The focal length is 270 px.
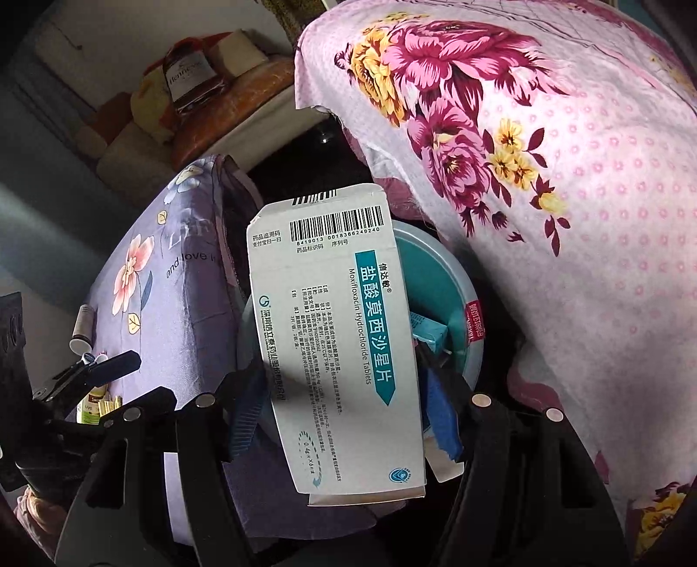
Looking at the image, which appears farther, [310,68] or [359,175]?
[359,175]

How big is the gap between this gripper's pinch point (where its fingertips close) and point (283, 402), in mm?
42

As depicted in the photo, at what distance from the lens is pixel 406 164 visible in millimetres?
322

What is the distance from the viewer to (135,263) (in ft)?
1.19

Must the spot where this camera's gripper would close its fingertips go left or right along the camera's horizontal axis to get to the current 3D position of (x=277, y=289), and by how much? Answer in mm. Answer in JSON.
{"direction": "left", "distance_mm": 27}

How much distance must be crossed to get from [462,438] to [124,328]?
0.44m

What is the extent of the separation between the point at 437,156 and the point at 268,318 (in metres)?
0.22

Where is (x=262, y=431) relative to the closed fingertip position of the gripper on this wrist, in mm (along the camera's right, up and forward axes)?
(-77, -104, 86)

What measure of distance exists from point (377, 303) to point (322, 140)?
119.5 centimetres

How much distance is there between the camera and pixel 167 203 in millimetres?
392

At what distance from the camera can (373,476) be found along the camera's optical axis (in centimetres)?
9.1

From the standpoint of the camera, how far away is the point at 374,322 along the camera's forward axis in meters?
0.10

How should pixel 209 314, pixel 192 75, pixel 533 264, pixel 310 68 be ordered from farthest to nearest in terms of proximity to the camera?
pixel 192 75 > pixel 310 68 > pixel 209 314 > pixel 533 264

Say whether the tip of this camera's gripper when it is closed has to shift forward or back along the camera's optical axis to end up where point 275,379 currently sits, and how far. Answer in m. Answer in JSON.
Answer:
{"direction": "back", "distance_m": 0.030}

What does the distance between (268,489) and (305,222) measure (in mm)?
210

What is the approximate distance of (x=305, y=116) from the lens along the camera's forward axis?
0.92m

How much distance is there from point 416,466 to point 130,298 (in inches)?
17.26

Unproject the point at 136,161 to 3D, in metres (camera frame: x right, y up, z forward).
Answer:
(-0.784, 0.453, 0.709)

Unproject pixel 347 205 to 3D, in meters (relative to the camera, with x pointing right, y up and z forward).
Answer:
(0.001, 0.029, 0.100)

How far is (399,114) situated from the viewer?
0.821 ft

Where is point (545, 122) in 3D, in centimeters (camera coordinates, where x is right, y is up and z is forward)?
(12.2, 9.7, 10.6)

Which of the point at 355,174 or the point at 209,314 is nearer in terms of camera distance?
the point at 209,314

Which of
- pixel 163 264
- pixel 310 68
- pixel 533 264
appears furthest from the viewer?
pixel 310 68

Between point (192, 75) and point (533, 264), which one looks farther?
point (192, 75)

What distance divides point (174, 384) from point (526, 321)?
1.099 feet

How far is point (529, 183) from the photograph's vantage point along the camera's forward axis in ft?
0.46

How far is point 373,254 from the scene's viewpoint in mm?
97
